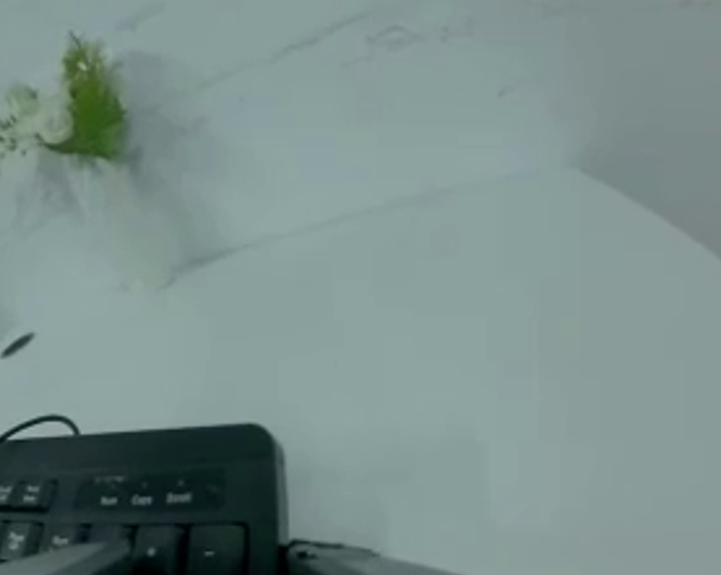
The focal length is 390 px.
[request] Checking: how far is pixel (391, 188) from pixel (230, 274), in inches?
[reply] 9 inches.
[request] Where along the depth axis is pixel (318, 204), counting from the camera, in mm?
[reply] 493 millimeters.
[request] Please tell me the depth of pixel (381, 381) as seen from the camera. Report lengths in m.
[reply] 0.24 meters.
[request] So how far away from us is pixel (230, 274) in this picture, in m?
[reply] 0.44 meters.
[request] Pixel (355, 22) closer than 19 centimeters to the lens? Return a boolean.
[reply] False
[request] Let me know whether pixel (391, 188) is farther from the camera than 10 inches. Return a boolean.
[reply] True
